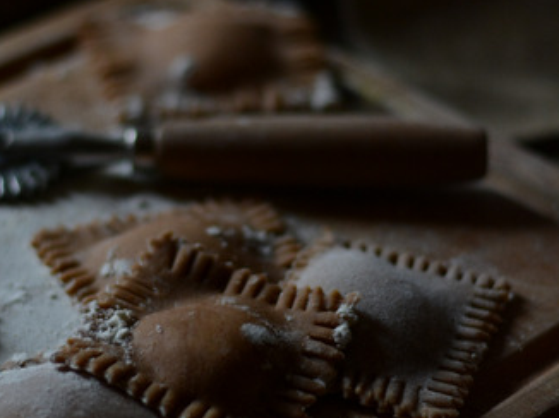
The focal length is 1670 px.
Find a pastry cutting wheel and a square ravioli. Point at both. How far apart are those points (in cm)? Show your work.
Pastry cutting wheel: pixel (210, 151), depth: about 49.9 cm
Square ravioli: pixel (216, 350), depth: about 42.9 cm
Offset in the image plane: about 5.4 cm
Depth offset = 49.9 - 42.9 = 7.0 cm
Total distance = sqrt(offset in the image plane^2 + depth offset^2) = sqrt(5.4^2 + 7.0^2) = 8.8 cm
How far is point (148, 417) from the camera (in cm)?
42.2
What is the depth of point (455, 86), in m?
0.601
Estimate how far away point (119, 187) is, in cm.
51.1
